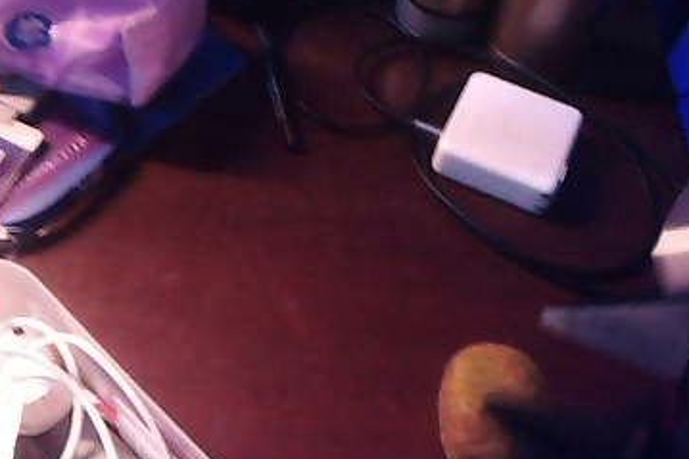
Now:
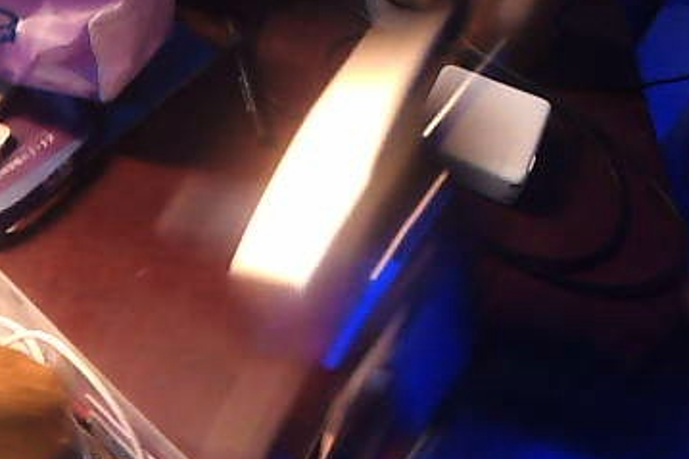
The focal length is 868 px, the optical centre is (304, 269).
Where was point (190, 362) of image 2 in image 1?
[217, 366]
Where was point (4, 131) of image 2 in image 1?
[37, 135]
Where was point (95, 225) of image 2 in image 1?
[124, 229]
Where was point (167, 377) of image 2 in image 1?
[194, 381]
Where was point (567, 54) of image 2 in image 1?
[598, 63]
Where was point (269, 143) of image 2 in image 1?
[298, 149]
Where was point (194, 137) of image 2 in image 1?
[223, 142]
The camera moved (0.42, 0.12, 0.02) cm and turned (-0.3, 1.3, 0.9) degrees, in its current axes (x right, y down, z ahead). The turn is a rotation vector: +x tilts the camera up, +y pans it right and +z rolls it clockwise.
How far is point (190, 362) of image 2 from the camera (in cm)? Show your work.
In image 1: (217, 366)
Lens distortion: small
Without the rotation = (217, 366) rotated by (0.3, -1.3, -0.9) degrees = (199, 363)
Disparity in x = 199 - 190 = 9 px, too small to triangulate
Estimated depth ≈ 48.0 cm
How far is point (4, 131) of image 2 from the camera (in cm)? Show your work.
In image 1: (37, 135)
Lens distortion: small
Without the rotation = (37, 135) rotated by (0.3, -1.3, -0.9) degrees = (13, 134)
Disparity in x = 13 - 4 = 9 px, too small to triangulate
Estimated depth ≈ 53.5 cm
